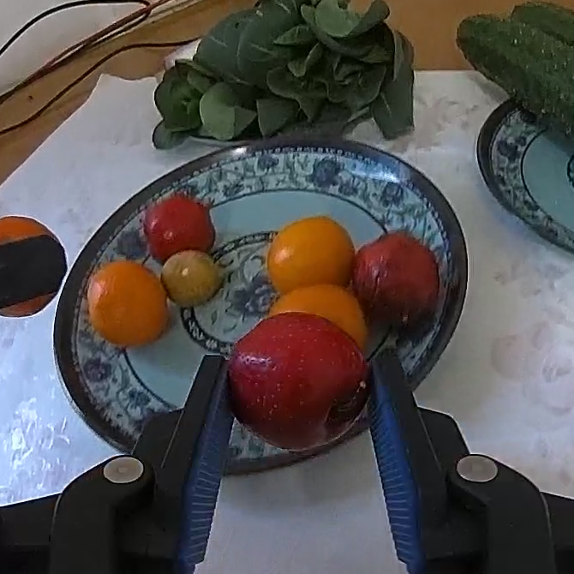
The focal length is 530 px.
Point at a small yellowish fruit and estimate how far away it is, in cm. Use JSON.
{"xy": [191, 277], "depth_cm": 21.0}
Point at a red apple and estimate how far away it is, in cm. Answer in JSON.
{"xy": [297, 379], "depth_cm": 10.5}
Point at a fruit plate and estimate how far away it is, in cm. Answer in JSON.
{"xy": [267, 172], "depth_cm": 27.2}
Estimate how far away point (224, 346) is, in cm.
20.7
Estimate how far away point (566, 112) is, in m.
0.21
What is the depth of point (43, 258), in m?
0.15
